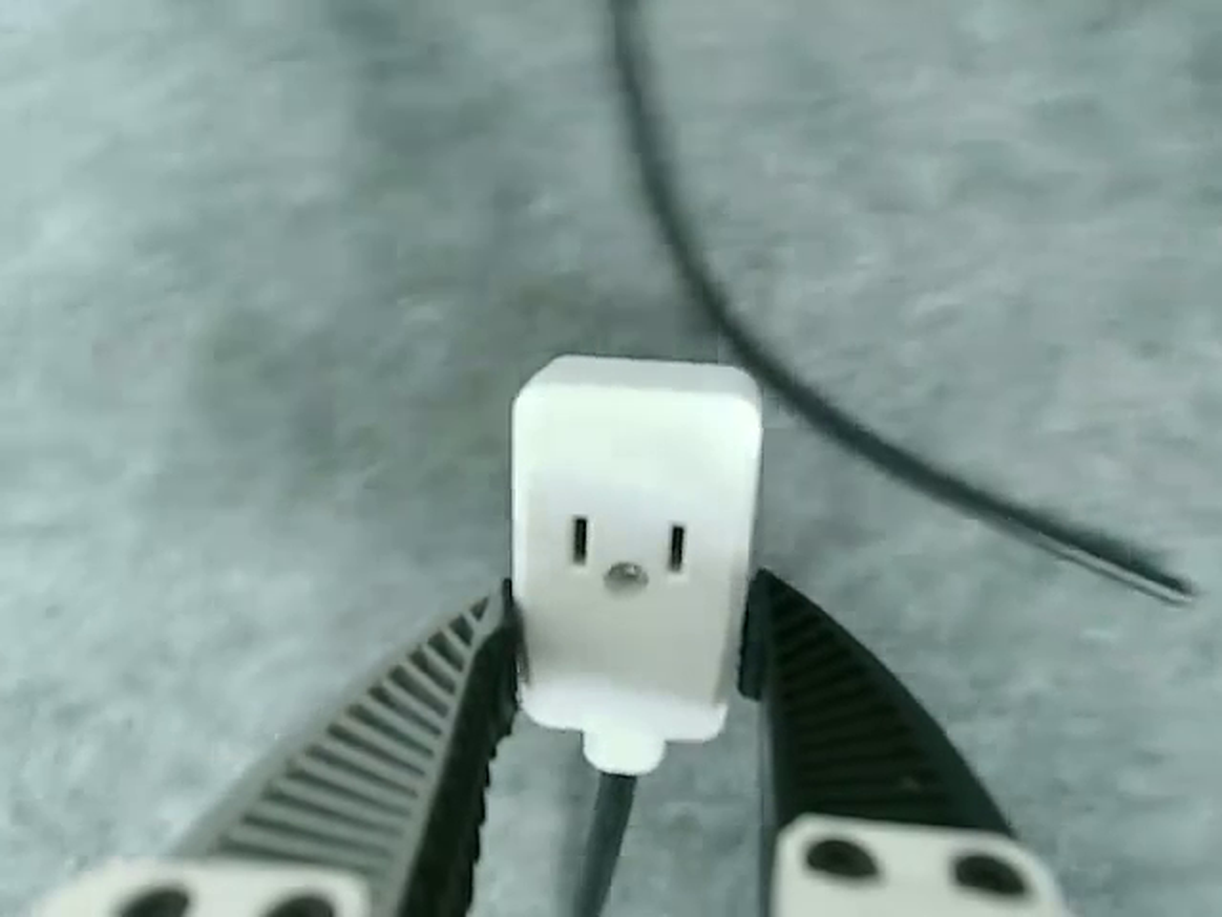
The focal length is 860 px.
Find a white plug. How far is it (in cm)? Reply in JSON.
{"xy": [634, 449], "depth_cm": 10.7}
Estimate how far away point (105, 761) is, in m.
0.164
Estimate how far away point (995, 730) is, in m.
0.135
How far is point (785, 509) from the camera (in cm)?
13.3
